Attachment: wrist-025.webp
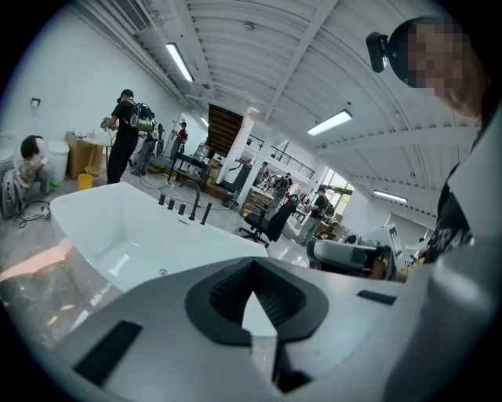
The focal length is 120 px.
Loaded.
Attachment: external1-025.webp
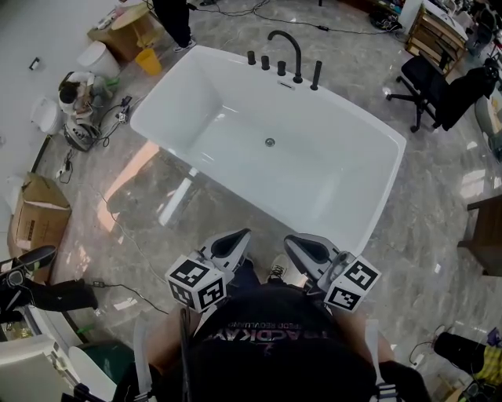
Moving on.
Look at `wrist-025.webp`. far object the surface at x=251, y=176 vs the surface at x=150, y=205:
surface at x=251, y=176
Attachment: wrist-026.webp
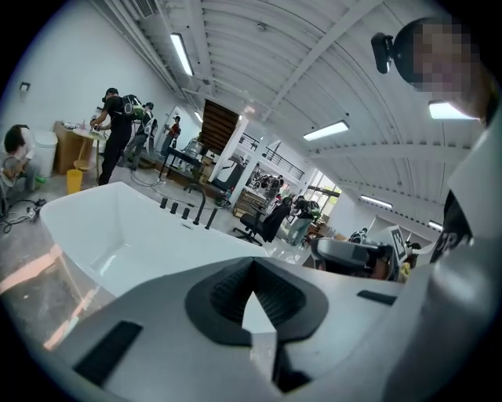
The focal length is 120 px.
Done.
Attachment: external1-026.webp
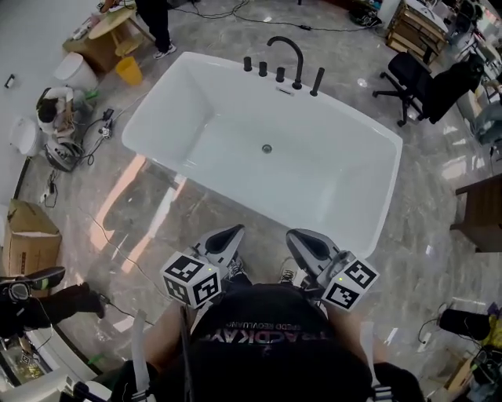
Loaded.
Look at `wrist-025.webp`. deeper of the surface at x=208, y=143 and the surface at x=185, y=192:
surface at x=208, y=143
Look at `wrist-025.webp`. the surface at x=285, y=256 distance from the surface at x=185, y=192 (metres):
2.61
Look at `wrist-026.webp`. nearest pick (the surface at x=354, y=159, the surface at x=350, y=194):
surface at x=354, y=159
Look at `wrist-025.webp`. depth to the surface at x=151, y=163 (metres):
2.67
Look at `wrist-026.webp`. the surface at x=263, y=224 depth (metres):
1.97
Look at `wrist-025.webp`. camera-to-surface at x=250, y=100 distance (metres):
2.42
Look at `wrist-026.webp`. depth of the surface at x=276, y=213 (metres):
1.84
